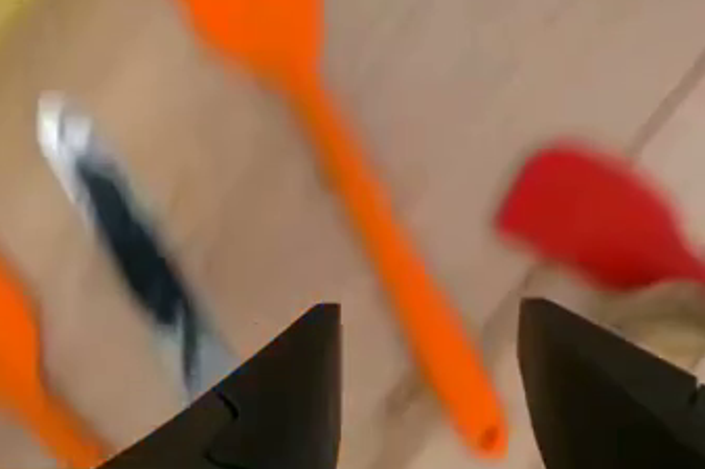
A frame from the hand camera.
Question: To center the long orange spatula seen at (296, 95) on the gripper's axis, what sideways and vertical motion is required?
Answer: Left: 3.0 cm, up: 1.8 cm.

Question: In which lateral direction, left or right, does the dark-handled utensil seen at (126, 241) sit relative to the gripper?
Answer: Left.

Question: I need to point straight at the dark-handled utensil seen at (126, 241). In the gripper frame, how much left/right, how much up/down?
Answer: Left: 7.9 cm, down: 2.1 cm.

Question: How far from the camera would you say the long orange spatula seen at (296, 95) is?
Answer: 19.7 cm.

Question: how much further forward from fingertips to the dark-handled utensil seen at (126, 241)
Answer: 8.4 cm.

